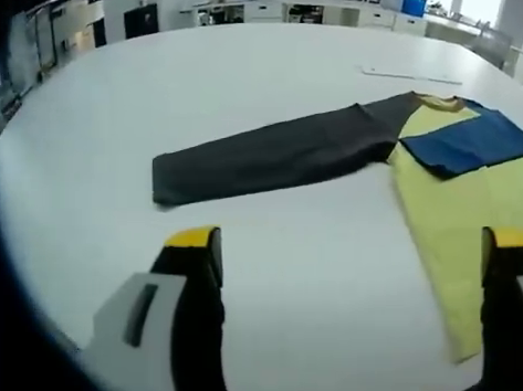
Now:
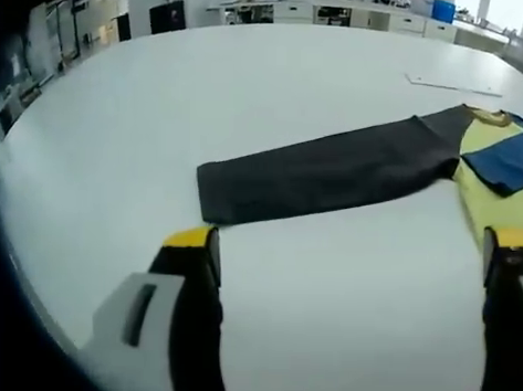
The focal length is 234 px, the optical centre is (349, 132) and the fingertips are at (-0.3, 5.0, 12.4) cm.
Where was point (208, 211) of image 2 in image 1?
[158, 194]
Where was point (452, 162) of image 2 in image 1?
[387, 146]
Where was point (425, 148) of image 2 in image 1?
[362, 133]
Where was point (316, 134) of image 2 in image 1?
[260, 124]
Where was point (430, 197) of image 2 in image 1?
[362, 179]
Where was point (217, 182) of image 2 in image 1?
[168, 170]
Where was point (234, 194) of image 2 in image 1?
[182, 180]
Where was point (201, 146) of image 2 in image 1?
[159, 140]
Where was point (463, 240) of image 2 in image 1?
[393, 220]
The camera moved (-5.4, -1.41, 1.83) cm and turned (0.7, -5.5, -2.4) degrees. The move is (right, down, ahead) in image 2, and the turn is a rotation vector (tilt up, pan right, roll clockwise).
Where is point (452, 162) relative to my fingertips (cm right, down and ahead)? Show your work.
Same point in image 1: (387, 146)
Lens distortion: too large to triangulate
Estimated depth ≈ 27.7 cm
Right of the camera ≈ 13.2 cm
Down from the camera ≈ 3.8 cm
Offset = (right, down, depth) − fingertips = (13.2, 3.8, 27.7) − (-0.3, 5.0, 12.4) = (13.5, -1.2, 15.3) cm
Between the fingers? no
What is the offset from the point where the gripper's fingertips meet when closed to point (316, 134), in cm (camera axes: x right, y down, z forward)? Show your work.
Same point in image 1: (260, 124)
Lens distortion: too large to triangulate
Estimated depth ≈ 31.0 cm
Right of the camera = (x − centre x) × depth ÷ focal length = (316 − 349) × 31.0 ÷ 234 = -4.4 cm
Down from the camera = (y − centre y) × depth ÷ focal length = (134 − 132) × 31.0 ÷ 234 = 0.3 cm
Offset = (right, down, depth) − fingertips = (-4.4, 0.3, 31.0) − (-0.3, 5.0, 12.4) = (-4.1, -4.7, 18.6) cm
Between the fingers? no
